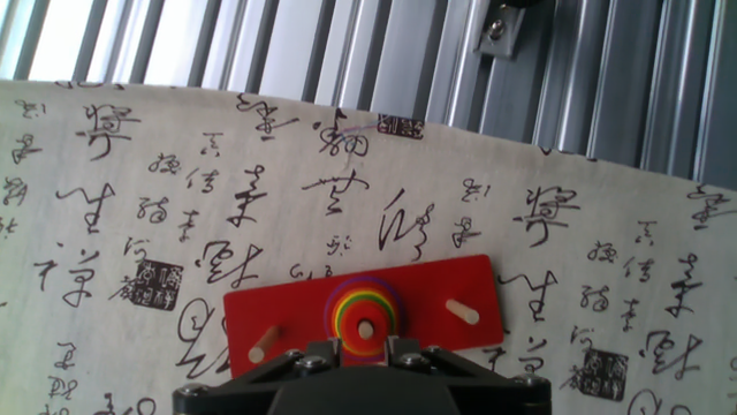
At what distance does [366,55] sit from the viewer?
0.370 m

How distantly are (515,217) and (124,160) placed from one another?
26.8cm

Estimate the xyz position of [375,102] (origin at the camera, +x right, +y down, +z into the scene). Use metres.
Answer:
(0.003, -0.071, 0.366)

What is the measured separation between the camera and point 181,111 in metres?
0.352

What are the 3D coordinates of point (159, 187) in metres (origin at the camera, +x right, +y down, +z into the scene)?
(-0.144, -0.011, 0.353)

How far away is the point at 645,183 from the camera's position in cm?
35.5

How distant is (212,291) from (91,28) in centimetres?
20.4

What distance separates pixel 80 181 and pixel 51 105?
55 mm

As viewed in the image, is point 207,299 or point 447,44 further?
point 447,44

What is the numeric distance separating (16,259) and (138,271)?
81mm

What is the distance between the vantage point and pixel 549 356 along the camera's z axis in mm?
348

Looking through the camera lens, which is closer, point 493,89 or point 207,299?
point 207,299

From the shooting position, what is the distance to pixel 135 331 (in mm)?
343

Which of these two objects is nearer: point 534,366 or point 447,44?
point 534,366

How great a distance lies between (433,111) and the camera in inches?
14.43

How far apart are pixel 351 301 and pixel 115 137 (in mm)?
199

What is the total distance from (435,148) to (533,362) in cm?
15.7

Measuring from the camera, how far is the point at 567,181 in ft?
1.167

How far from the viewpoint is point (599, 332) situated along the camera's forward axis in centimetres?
35.0

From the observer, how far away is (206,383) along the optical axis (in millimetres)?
340

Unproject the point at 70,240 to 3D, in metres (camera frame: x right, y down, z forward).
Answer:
(-0.200, 0.025, 0.348)
